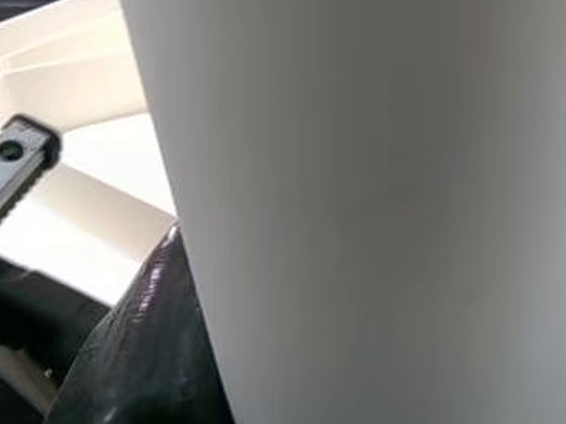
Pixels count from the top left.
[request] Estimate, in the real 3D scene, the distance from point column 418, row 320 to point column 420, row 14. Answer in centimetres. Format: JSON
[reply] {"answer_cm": 2.3}
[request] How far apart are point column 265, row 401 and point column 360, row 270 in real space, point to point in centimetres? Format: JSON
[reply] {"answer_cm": 1.5}
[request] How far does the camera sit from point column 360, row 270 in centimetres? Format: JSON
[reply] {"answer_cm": 5.1}
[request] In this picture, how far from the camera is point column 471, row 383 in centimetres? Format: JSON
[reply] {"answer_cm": 5.3}
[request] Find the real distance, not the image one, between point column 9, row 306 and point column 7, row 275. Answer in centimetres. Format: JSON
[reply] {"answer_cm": 0.6}
